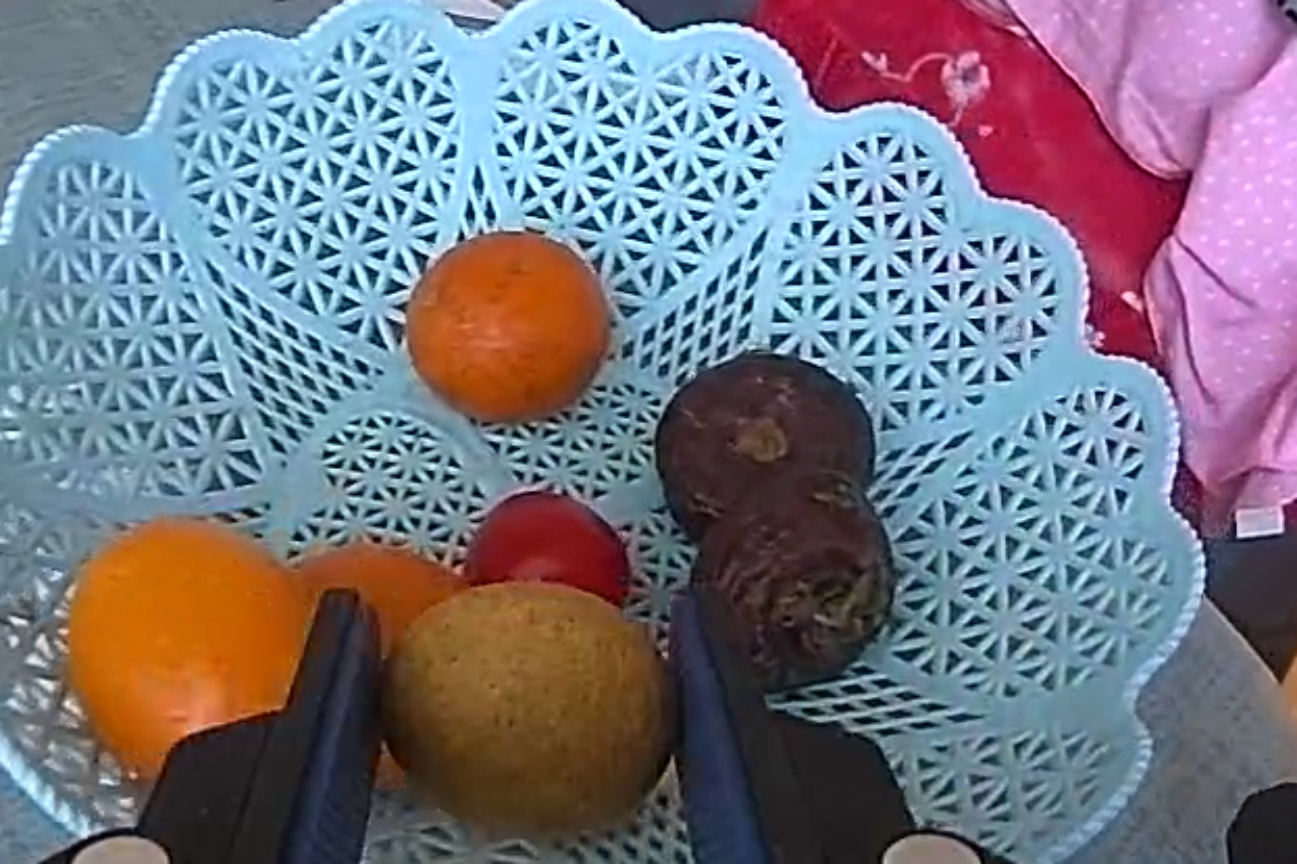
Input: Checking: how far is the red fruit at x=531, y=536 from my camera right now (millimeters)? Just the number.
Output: 214
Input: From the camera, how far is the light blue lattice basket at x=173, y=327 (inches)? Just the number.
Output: 10
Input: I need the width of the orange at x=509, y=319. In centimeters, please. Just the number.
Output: 4
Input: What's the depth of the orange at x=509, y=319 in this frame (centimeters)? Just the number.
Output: 24
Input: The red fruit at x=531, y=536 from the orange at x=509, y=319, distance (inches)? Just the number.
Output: 2
